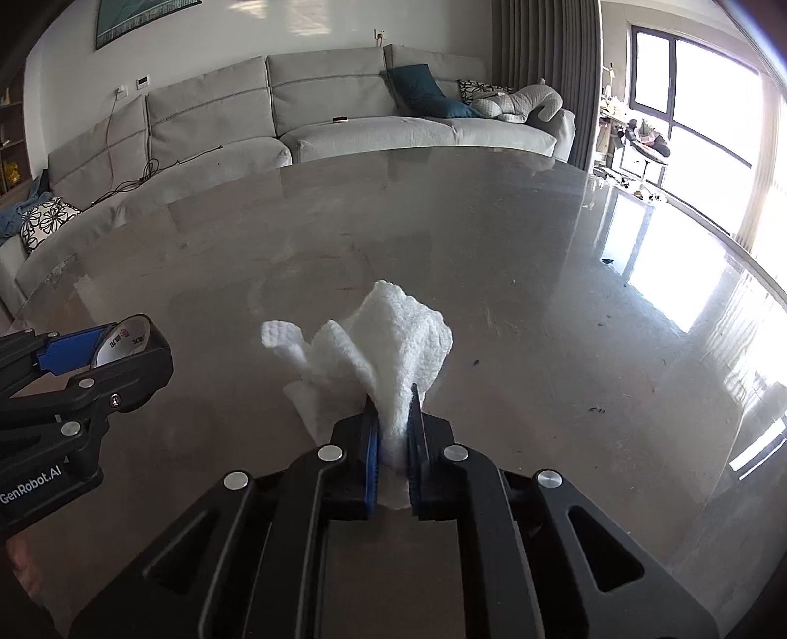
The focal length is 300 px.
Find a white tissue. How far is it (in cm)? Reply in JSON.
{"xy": [392, 344], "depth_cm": 12.2}
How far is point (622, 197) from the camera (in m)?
0.423
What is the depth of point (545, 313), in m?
0.181
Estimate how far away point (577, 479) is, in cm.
10.2
